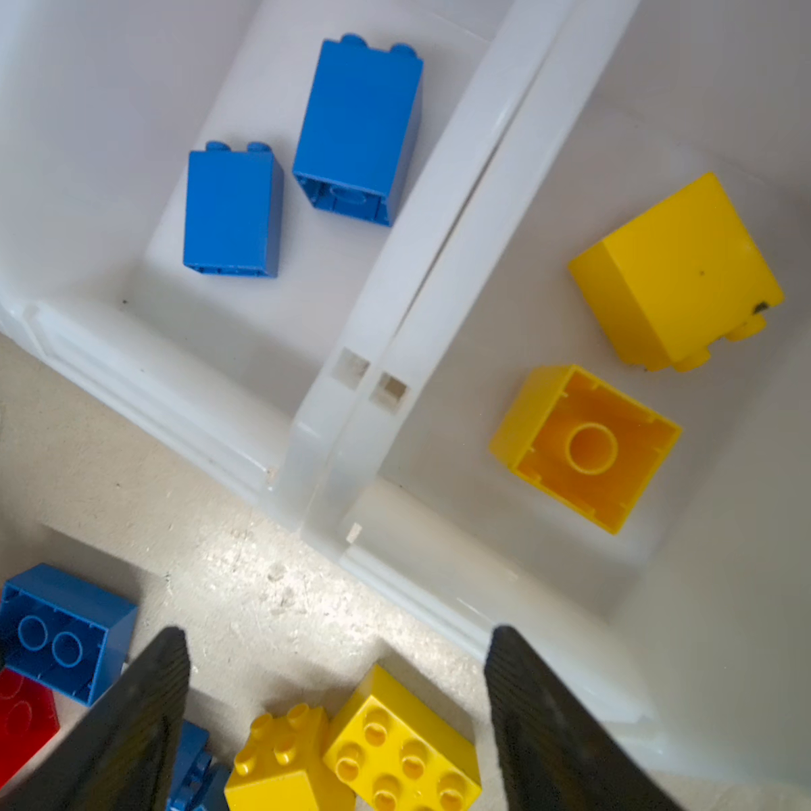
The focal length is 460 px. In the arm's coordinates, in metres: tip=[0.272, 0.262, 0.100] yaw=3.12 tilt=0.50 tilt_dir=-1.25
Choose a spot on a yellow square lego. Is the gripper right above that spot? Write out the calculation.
Yellow square lego: pixel (676, 282)
Where the gripper would land: (360, 575)
Offset right in the image ~ 0.087 m
Offset up in the image ~ 0.081 m
Image right, in the arm's axes = (cos(yaw), sin(yaw)) = (cos(3.12), sin(3.12)) = (-1.000, 0.022)
Image up, in the arm's axes = (-sin(yaw), cos(yaw)) = (-0.022, -1.000)
Move = offset right * image right + offset up * image up = 0.087 * (-1.000, 0.022) + 0.081 * (-0.022, -1.000) = (-0.089, -0.079) m
Goal = tip + move = (0.272, 0.262) + (-0.089, -0.079) = (0.183, 0.183) m
Length of the move = sqrt((-0.089)**2 + (-0.079)**2) = 0.119 m
Lined up (within 0.02 m)? 0.119 >= 0.02, so no
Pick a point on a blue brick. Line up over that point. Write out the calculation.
Blue brick: pixel (63, 626)
Where the gripper would land: (360, 575)
Offset right in the image ~ -0.121 m
Offset up in the image ~ -0.034 m
Image right, in the arm's axes = (cos(yaw), sin(yaw)) = (cos(3.12), sin(3.12)) = (-1.000, 0.022)
Image up, in the arm's axes = (-sin(yaw), cos(yaw)) = (-0.022, -1.000)
Move = offset right * image right + offset up * image up = -0.121 * (-1.000, 0.022) + (-0.034) * (-0.022, -1.000) = (0.122, 0.031) m
Goal = tip + move = (0.272, 0.262) + (0.122, 0.031) = (0.394, 0.293) m
Length of the move = sqrt(0.122**2 + 0.031**2) = 0.126 m
Already lined up (within 0.02 m)? 0.126 >= 0.02, so no
